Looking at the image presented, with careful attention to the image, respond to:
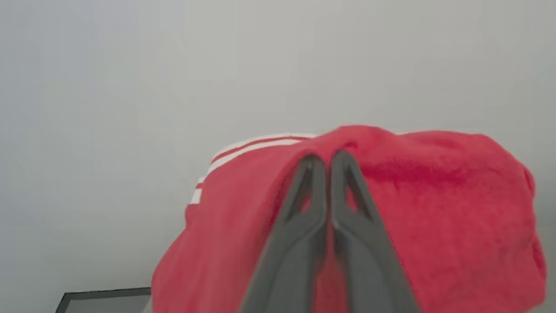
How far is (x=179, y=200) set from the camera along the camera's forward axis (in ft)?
2.16

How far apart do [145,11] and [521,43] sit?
0.45 metres

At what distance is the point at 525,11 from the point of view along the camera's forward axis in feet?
1.28

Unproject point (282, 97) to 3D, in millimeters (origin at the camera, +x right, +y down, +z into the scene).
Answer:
(7, -78, 497)

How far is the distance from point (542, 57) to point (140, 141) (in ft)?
1.85

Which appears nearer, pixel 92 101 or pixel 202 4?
pixel 202 4

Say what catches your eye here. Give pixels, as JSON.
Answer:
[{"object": "red cloth", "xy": [451, 233]}]

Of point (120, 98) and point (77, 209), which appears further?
point (77, 209)

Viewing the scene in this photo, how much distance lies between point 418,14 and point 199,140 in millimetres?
344

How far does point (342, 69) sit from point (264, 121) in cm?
13.4

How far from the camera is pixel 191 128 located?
54.3cm

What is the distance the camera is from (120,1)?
411 mm

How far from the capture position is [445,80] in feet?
1.53

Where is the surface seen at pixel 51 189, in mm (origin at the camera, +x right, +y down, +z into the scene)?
(-345, 48, 639)

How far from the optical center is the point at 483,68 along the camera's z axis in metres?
0.45

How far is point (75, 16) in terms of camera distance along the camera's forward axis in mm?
427

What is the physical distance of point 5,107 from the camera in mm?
525
